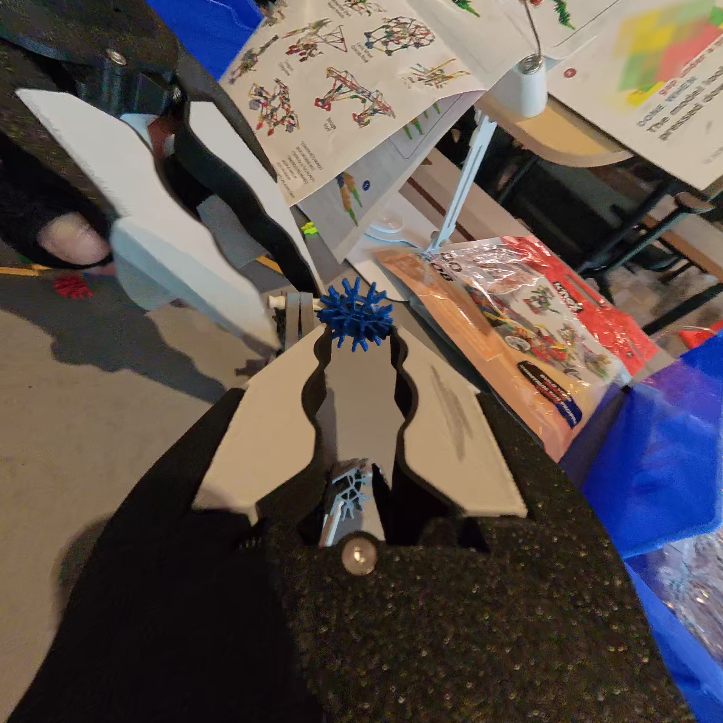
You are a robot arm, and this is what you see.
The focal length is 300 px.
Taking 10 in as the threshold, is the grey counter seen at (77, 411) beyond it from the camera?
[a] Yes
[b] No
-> [b] No
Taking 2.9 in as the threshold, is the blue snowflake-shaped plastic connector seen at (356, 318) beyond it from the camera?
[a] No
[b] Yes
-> [b] Yes
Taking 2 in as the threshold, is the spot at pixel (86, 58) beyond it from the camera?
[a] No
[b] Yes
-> [b] Yes
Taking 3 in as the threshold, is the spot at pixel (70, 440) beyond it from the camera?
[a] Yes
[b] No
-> [a] Yes
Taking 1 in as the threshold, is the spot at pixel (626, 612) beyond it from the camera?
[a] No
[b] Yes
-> [b] Yes
